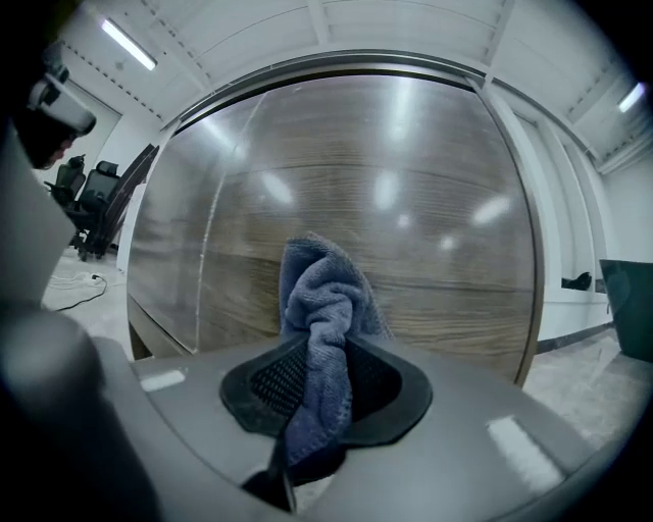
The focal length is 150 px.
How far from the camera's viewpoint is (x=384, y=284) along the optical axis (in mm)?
111

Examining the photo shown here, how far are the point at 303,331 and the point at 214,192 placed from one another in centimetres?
20.4

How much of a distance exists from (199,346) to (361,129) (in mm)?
324

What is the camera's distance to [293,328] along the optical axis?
4.11 inches

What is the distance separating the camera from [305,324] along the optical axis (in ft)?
0.334

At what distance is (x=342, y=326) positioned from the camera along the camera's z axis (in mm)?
95

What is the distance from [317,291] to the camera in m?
0.103

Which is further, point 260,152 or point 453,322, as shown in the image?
point 260,152

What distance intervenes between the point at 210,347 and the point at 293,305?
0.146m

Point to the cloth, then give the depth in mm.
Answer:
(323, 302), 100 mm

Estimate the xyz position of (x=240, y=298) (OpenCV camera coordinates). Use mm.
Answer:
(-91, 40, 138)

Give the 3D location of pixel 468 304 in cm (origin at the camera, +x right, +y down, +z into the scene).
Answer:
(10.9, 3.7, 9.5)

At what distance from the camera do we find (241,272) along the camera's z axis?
0.140 metres

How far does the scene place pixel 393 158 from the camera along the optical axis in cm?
12.2

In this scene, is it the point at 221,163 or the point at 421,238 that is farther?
the point at 221,163

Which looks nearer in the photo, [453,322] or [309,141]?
[453,322]

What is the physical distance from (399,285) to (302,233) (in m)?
0.090

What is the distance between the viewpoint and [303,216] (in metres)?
0.132
